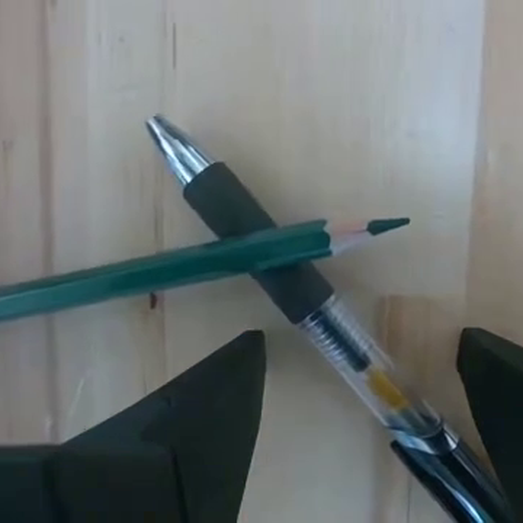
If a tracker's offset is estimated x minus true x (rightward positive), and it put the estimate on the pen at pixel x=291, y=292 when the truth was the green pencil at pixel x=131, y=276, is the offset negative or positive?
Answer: positive
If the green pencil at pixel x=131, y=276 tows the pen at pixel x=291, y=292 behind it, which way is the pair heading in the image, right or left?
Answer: left
